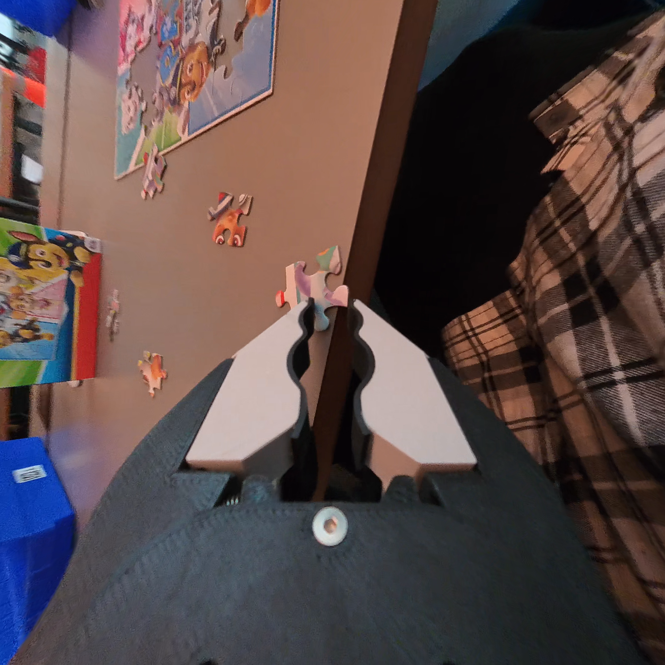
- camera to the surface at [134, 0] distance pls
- Somewhere near 11.4 inches.
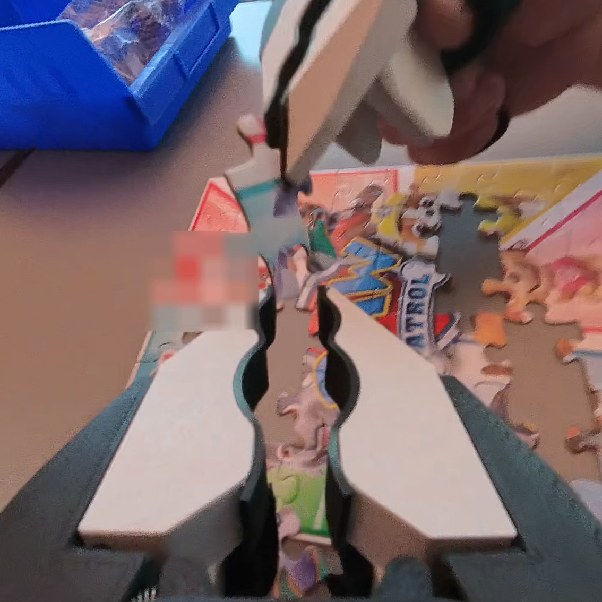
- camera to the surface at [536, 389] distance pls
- Somewhere near 7.6 inches.
